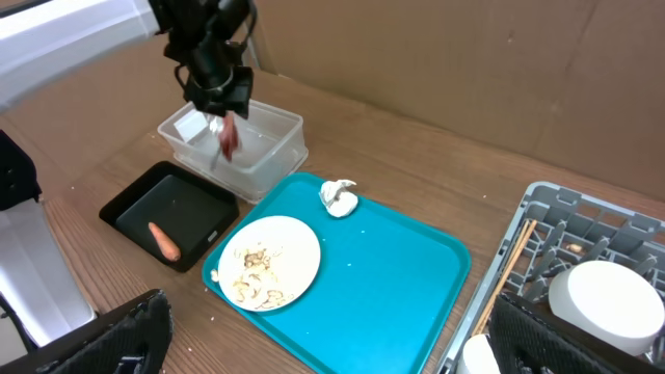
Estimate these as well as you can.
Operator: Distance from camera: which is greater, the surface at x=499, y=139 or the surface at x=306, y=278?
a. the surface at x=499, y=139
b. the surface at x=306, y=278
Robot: a
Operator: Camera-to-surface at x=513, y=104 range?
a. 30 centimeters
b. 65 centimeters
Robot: b
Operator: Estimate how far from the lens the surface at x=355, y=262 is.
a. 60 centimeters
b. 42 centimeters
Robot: a
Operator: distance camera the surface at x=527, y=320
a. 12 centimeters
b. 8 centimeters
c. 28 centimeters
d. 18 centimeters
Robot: b
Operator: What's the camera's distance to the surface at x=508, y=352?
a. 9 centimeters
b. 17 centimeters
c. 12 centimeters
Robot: a
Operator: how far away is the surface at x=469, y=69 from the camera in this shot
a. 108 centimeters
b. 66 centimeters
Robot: b
